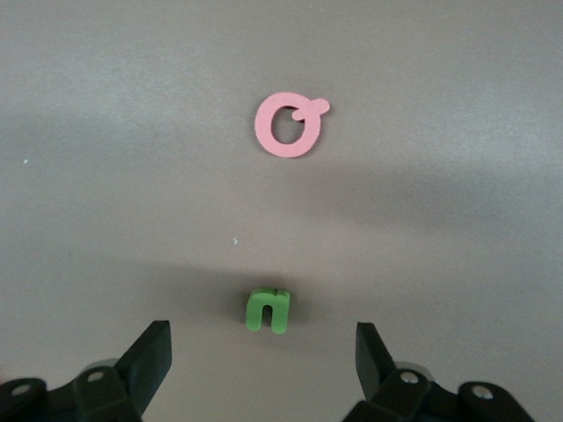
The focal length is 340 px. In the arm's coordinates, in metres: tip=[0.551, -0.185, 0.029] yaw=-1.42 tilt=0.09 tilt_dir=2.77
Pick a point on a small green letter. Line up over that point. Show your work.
Small green letter: pixel (266, 296)
Going straight down, the gripper lands at: (268, 316)
Gap right in the picture: about 0.000 m
Gap up in the picture: about 0.012 m
Picture right, in the arm's axes = (cos(yaw), sin(yaw)) = (cos(-1.42), sin(-1.42)) = (0.150, -0.989)
Picture up, in the arm's axes = (-sin(yaw), cos(yaw)) = (0.989, 0.150)
Move = gap right * picture right + gap up * picture up = 0.000 * (0.150, -0.989) + 0.012 * (0.989, 0.150) = (0.012, 0.002) m
New position = tip + move = (0.551, -0.185) + (0.012, 0.002) = (0.563, -0.183) m
Distance to move = sqrt(0.012^2 + 0.002^2) = 0.012 m
Lined up before moving (within 0.02 m)? 0.012 < 0.02, so yes
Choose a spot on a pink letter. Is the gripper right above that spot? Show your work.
Pink letter: pixel (310, 110)
Going straight down, the gripper lands at: (268, 316)
Gap right in the picture: about 0.024 m
Gap up in the picture: about 0.112 m
Picture right, in the arm's axes = (cos(yaw), sin(yaw)) = (cos(-1.42), sin(-1.42)) = (0.150, -0.989)
Picture up, in the arm's axes = (-sin(yaw), cos(yaw)) = (0.989, 0.150)
Move = gap right * picture right + gap up * picture up = 0.024 * (0.150, -0.989) + 0.112 * (0.989, 0.150) = (0.114, -0.007) m
New position = tip + move = (0.551, -0.185) + (0.114, -0.007) = (0.665, -0.192) m
Distance to move = sqrt(0.114^2 + (-0.007)^2) = 0.114 m
Lined up (within 0.02 m)? 0.114 >= 0.02, so no
